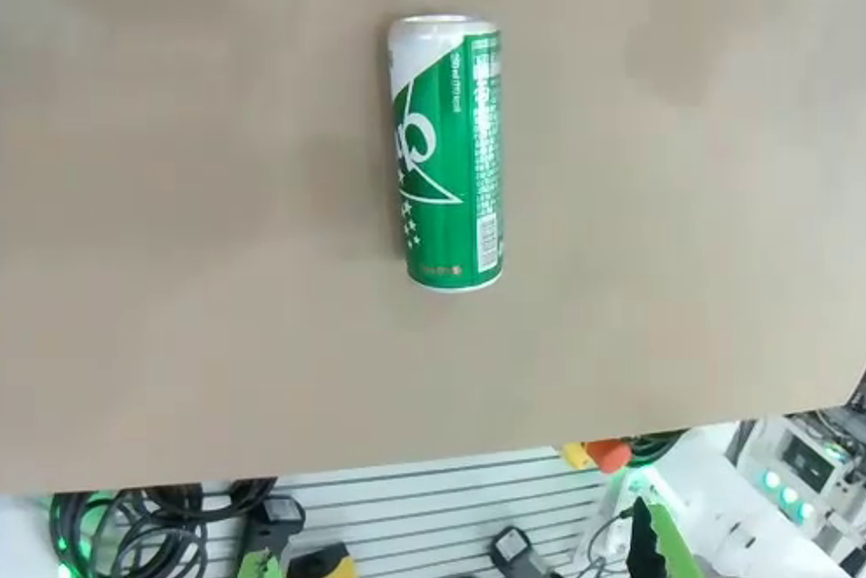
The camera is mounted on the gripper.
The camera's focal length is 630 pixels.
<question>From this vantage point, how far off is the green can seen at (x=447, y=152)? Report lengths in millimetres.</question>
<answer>278 mm</answer>
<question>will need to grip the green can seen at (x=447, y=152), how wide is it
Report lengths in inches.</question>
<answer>2.0 in</answer>
